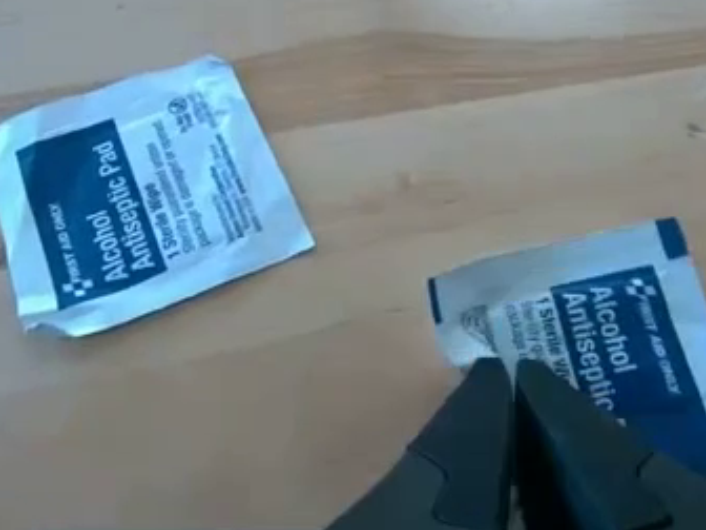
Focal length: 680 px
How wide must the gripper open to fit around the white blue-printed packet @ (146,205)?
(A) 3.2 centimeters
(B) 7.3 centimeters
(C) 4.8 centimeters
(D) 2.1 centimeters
(C)
